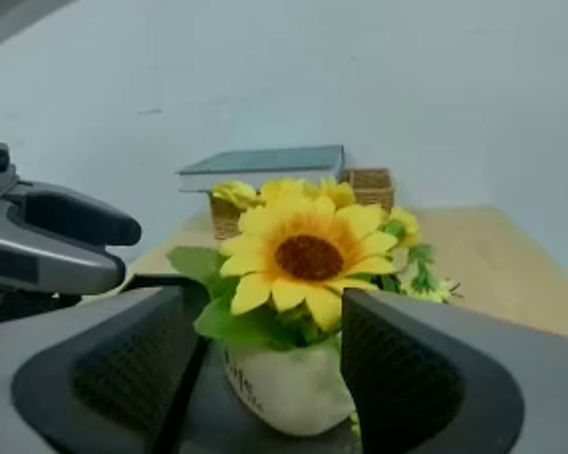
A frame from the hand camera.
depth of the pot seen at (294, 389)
about 19.7 centimetres
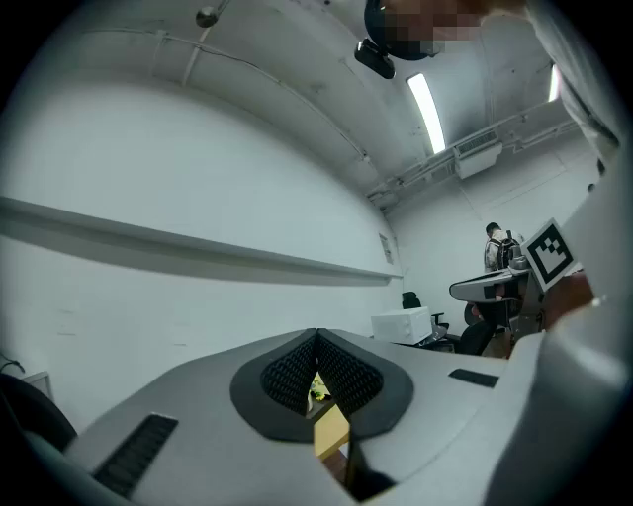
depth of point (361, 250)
about 177.3 centimetres
